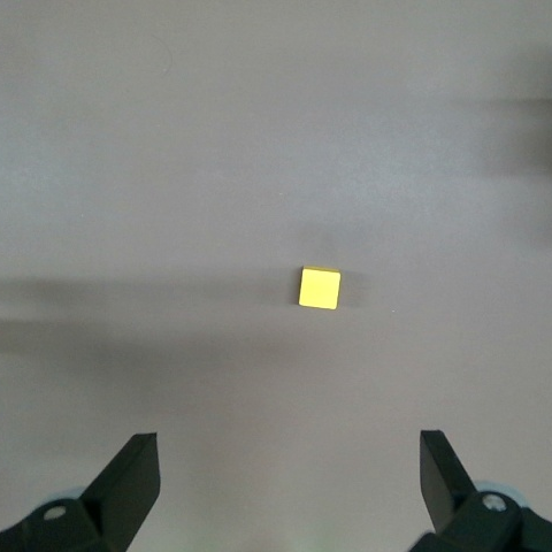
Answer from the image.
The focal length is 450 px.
The straight-line distance between the gripper tips and the yellow block at (320, 282) is 43 cm.
